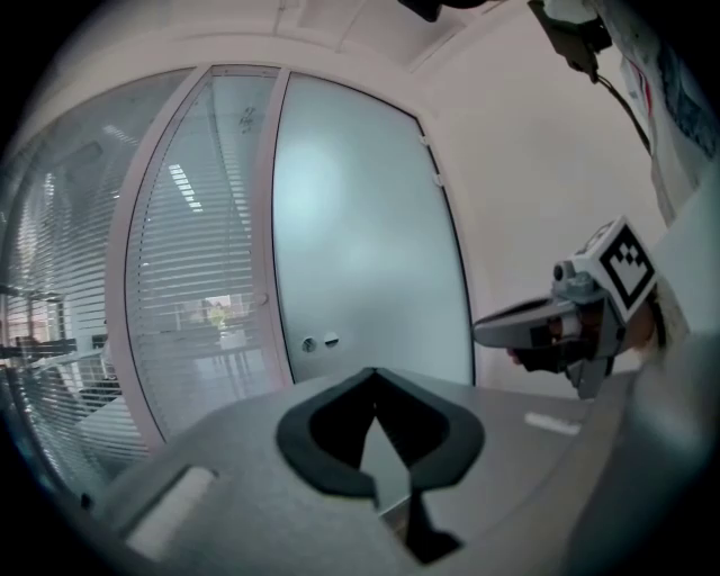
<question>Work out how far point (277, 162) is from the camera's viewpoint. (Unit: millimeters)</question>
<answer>435 millimetres</answer>
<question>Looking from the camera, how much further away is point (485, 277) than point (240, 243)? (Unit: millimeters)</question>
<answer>510 millimetres</answer>
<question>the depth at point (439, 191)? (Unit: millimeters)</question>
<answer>836 millimetres</answer>
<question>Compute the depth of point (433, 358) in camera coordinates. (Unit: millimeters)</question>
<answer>639 millimetres</answer>
